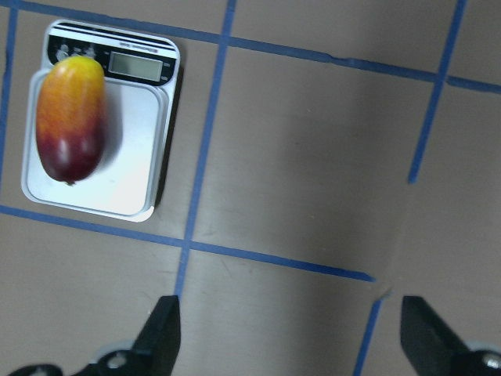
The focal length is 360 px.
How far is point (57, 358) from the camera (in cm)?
45.9
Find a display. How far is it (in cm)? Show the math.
Location: (134, 66)
Endpoints: (110, 61), (161, 72)
Apparent span = √((161 − 110)² + (72 − 61)²) = 52 px
True span ≈ 5.6 cm
Distance from the camera = focal length × true span / apparent span = 360 × 5.6 / 52 = 38.8 cm
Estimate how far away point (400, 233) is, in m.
0.424
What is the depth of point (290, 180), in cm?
41.8
